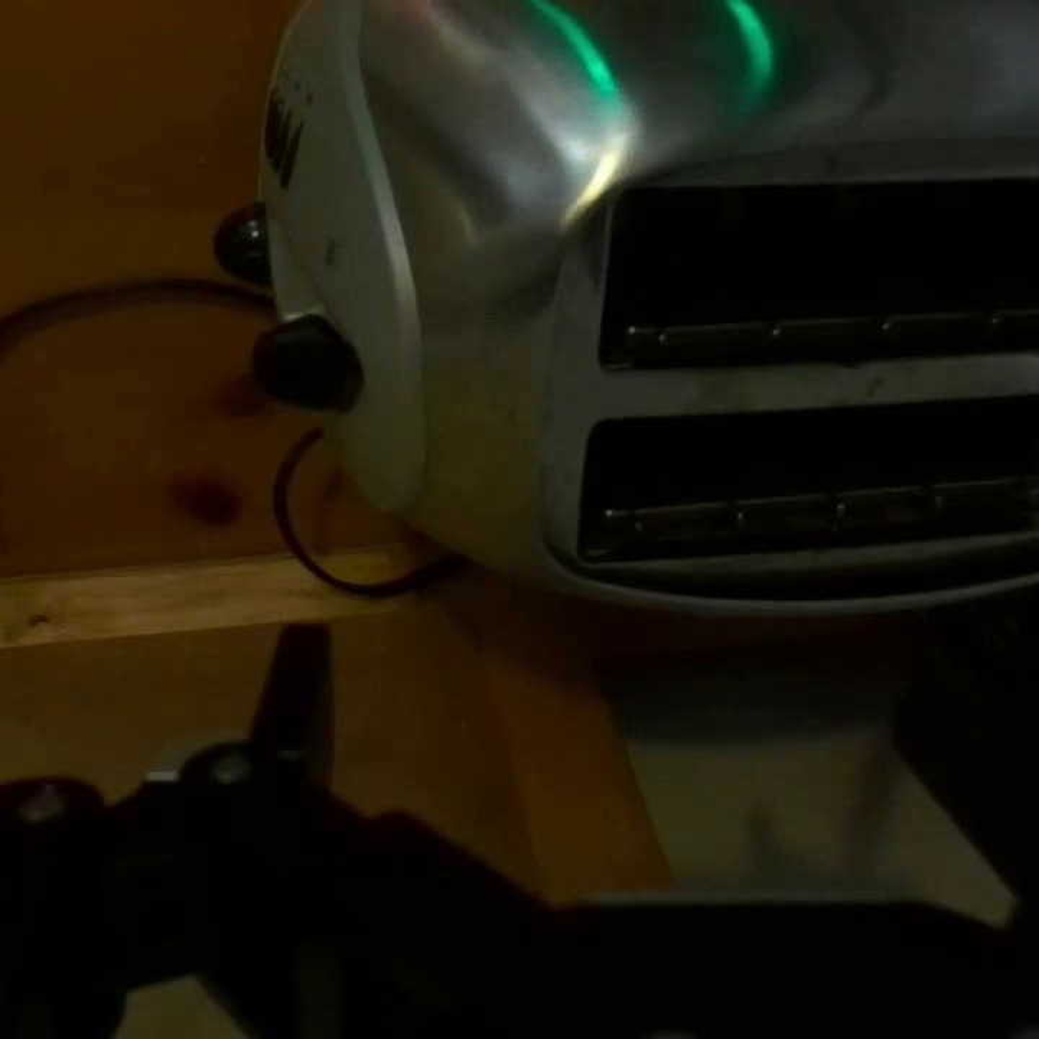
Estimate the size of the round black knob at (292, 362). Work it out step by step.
Physical size ≈ 2.5 cm
Endpoints: (253, 362), (358, 362)
Size in the image = 358 - 253 = 105 px
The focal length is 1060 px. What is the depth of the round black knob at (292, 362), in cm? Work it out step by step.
Depth = focal length × physical size / size in the image = 1060 × 2.5 / 105 = 25.2 cm
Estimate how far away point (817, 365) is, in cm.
24.0
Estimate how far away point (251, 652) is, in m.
0.434
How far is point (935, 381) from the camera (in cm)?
24.8
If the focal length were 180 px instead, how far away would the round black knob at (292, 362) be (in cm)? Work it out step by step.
Depth = focal length × physical size / size in the image = 180 × 2.5 / 105 = 4.3 cm
